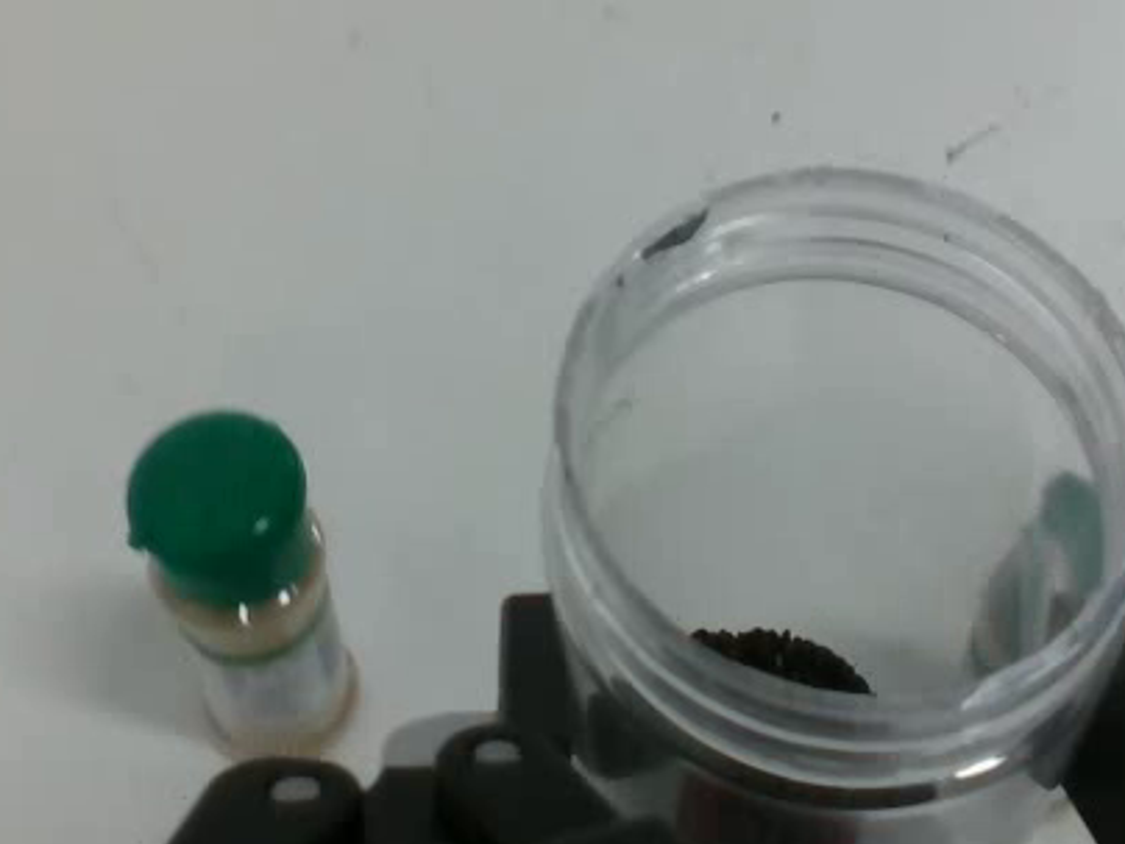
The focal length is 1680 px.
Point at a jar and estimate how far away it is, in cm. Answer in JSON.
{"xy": [224, 522], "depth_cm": 33.8}
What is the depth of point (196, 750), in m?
0.418
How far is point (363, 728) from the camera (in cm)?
42.0
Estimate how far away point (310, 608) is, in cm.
37.0
